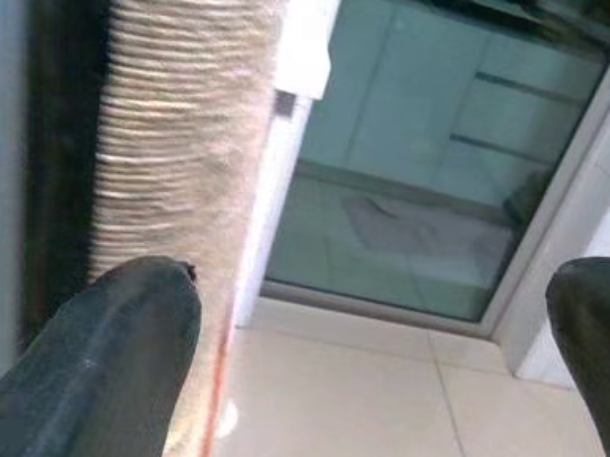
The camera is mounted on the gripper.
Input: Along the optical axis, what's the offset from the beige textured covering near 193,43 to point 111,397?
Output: -2.7 cm.
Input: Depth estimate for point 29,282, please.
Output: 10.7 cm.
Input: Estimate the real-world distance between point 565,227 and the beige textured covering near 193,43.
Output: 126.3 cm.
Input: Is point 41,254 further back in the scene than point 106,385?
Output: Yes.
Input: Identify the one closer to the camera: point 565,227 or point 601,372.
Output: Point 601,372.
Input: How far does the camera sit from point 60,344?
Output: 6.8 cm.
